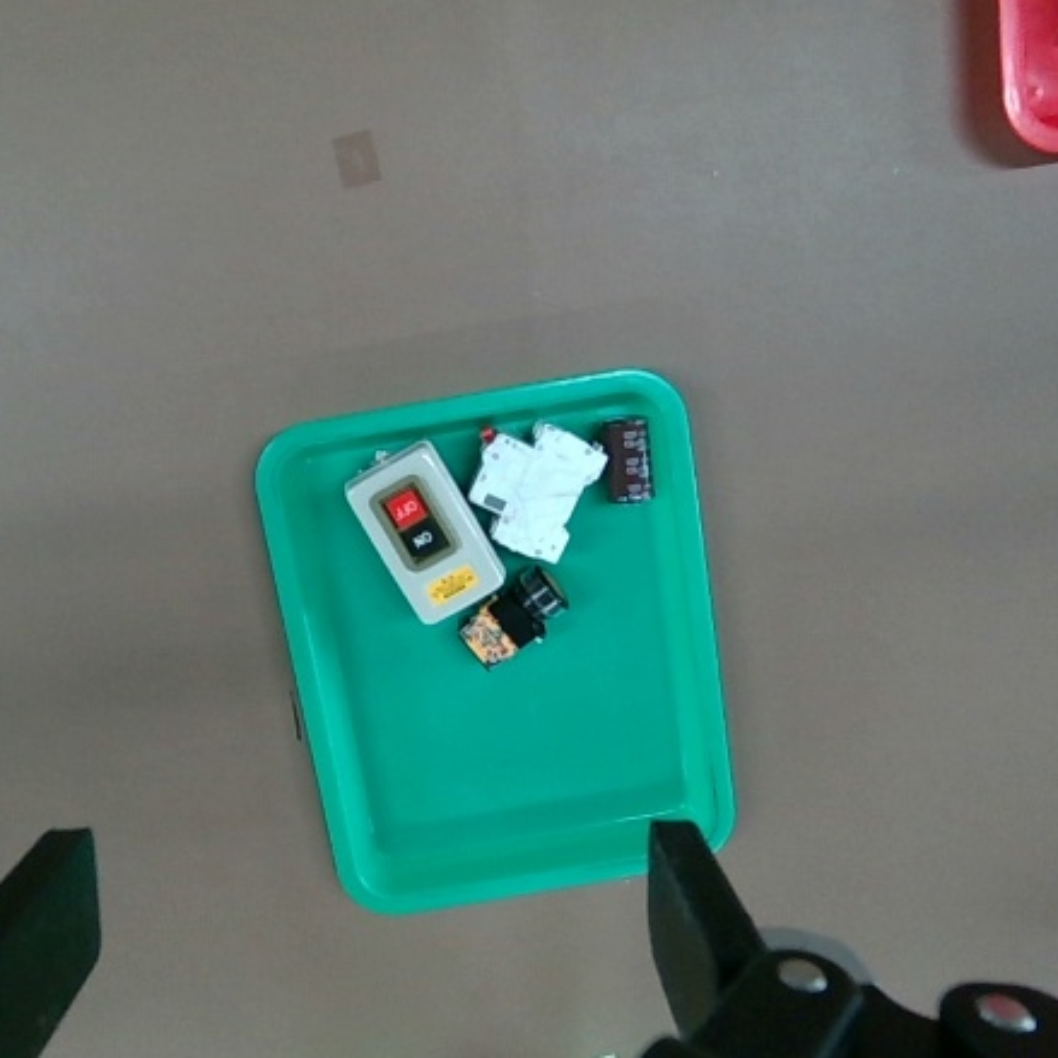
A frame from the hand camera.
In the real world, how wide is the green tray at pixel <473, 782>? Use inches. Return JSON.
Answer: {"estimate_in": 11}
